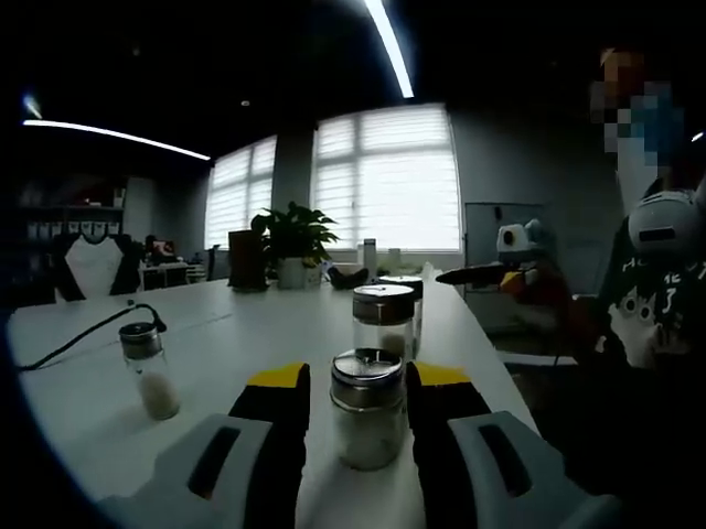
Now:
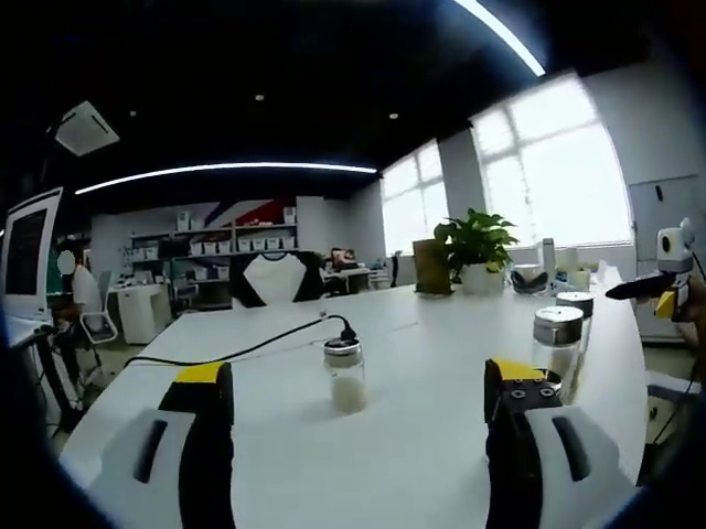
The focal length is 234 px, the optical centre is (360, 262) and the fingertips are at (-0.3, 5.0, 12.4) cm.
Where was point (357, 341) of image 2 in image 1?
[164, 332]
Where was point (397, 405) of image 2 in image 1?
[213, 404]
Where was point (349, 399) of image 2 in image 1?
[158, 400]
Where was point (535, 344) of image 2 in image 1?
[357, 323]
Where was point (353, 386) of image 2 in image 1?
[161, 383]
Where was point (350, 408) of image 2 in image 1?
[161, 412]
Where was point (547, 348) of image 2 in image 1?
[373, 327]
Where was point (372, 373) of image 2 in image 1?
[182, 368]
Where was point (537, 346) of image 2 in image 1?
[359, 325]
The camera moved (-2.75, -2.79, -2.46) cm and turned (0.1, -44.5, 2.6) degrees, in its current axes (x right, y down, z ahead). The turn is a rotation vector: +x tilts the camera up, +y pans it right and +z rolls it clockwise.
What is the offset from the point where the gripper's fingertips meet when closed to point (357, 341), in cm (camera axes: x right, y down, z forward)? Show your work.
In image 1: (164, 332)
Lens distortion: too large to triangulate
Depth ≈ 26.1 cm
Right of the camera ≈ -0.3 cm
Down from the camera ≈ 9.2 cm
Offset = (right, down, depth) - fingertips = (-0.3, 9.2, 26.1) - (-0.3, 5.0, 12.4) = (0.0, 4.2, 13.7) cm
Is that point where the fingertips would close? no
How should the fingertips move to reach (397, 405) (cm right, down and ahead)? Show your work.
In image 1: (213, 404)
Lens distortion: too large to triangulate
Depth ≈ 24.9 cm
Right of the camera ≈ 4.6 cm
Down from the camera ≈ 17.7 cm
Offset = (right, down, depth) - fingertips = (4.6, 17.7, 24.9) - (-0.3, 5.0, 12.4) = (4.9, 12.7, 12.5) cm
Is that point where the fingertips would close? no
